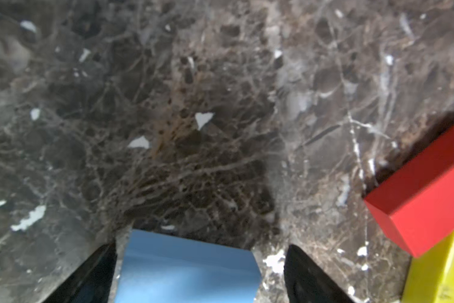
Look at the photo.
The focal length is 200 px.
In the left-right direction, the light blue block seen at column 187, row 271 is displaced from the claw by 5 millimeters to the left.
